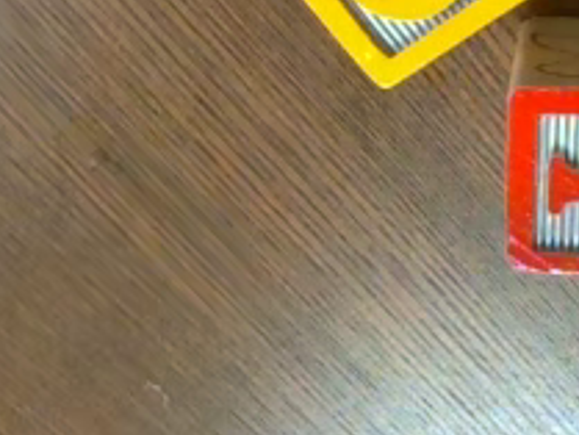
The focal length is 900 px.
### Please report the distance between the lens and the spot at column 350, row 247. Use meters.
0.176 meters

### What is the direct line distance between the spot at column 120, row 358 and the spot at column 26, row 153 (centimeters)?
5.1 centimeters

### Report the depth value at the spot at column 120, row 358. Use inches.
8.2 inches

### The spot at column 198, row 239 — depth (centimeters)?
18.6 centimeters

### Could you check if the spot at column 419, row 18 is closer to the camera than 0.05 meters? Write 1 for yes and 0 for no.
0

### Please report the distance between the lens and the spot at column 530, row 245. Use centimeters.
13.0 centimeters

